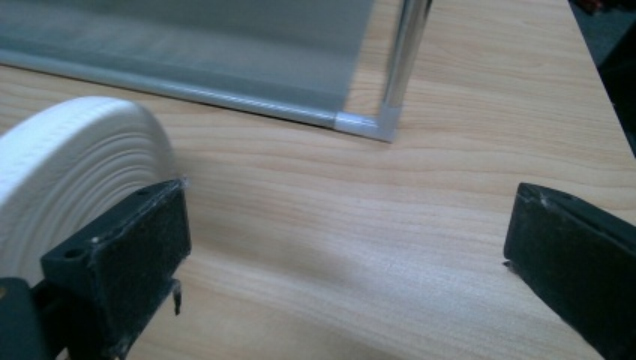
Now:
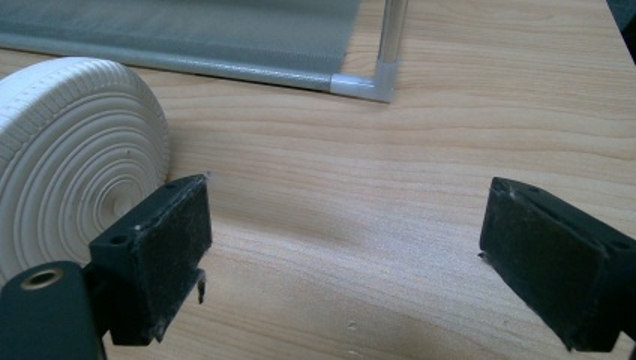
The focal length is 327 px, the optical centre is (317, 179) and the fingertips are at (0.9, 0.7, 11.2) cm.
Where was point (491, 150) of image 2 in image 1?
[488, 195]
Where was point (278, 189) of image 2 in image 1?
[281, 227]
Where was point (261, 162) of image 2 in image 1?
[265, 198]
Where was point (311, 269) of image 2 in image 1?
[312, 311]
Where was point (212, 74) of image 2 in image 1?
[217, 104]
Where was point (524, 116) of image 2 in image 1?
[518, 161]
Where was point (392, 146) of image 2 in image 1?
[393, 186]
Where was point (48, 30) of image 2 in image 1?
[50, 49]
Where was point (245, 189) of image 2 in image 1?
[248, 225]
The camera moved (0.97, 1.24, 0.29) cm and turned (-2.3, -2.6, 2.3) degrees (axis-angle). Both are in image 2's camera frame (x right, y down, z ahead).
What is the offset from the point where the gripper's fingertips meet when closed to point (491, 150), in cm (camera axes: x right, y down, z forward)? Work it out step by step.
Match in image 1: (488, 195)
Lens distortion: small
Corrected for the turn = (488, 195) rotated by (2.3, 2.6, -2.3) degrees = (507, 175)
Disparity in y = 175 − 150 = 25 px
Pixels from centre = 175 − 179 = -4 px
Depth = (focal length × move down − pixels from centre × move ahead) ÷ disparity = (327 × 1.24 − (-4) × 0.29) ÷ 25 = (405.48 − (-1.16)) ÷ 25 = 406.64 ÷ 25 = 16.3 cm
Right of the camera = (x − centre x) × depth ÷ focal length = (491 − 317) × 16.3 ÷ 327 = 8.7 cm
Down from the camera = (y − centre y) × depth ÷ focal length = (150 − 179) × 16.3 ÷ 327 = -1.4 cm
Offset = (right, down, depth) − fingertips = (8.7, -1.4, 16.3) − (0.9, 0.7, 11.2) = (7.8, -2.1, 5.1) cm
Between the fingers? no
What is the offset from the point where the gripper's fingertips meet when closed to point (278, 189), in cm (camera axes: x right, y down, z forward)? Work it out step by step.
Match in image 1: (281, 227)
Lens distortion: small
Corrected for the turn = (281, 227) rotated by (2.3, 2.6, -2.3) degrees = (298, 215)
Disparity in y = 215 − 189 = 26 px
Pixels from centre = 215 − 179 = 36 px
Depth = (focal length × move down − pixels from centre × move ahead) ÷ disparity = (327 × 1.24 − 36 × 0.29) ÷ 26 = (405.48 − 10.44) ÷ 26 = 395.04 ÷ 26 = 15.2 cm
Right of the camera = (x − centre x) × depth ÷ focal length = (278 − 317) × 15.2 ÷ 327 = -1.8 cm
Down from the camera = (y − centre y) × depth ÷ focal length = (189 − 179) × 15.2 ÷ 327 = 0.5 cm
Offset = (right, down, depth) − fingertips = (-1.8, 0.5, 15.2) − (0.9, 0.7, 11.2) = (-2.7, -0.2, 4.0) cm
Between the fingers? no
